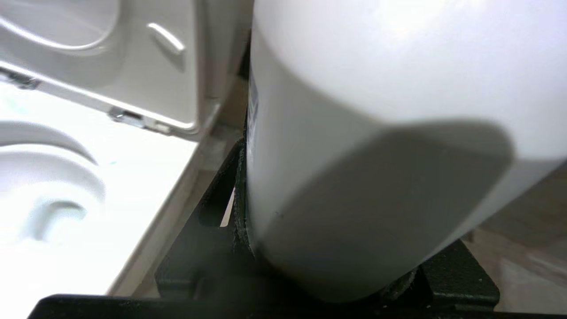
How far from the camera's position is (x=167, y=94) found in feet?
1.265

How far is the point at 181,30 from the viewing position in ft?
1.003

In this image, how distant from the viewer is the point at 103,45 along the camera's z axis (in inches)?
13.33

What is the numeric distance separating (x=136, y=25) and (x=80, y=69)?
0.131 m

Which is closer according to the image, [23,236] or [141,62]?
[141,62]

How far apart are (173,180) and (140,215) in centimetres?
6.9

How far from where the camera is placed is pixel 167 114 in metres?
0.420

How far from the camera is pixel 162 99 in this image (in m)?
0.395

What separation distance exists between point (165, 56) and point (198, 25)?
0.062m

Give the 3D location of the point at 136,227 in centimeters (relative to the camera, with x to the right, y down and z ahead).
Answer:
(-21.2, 9.6, 40.7)

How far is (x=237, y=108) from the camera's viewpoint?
2.800 feet

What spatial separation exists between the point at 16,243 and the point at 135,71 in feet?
1.232

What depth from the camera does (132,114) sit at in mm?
430

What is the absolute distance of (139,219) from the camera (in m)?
0.411

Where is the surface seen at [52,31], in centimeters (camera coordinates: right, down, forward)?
(-28.4, -15.8, 34.7)

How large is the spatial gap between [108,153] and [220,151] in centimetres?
50.8

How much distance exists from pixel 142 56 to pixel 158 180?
0.604 ft

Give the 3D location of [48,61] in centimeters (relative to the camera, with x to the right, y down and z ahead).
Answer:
(-31.5, -13.2, 37.8)

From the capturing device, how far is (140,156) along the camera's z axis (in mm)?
441
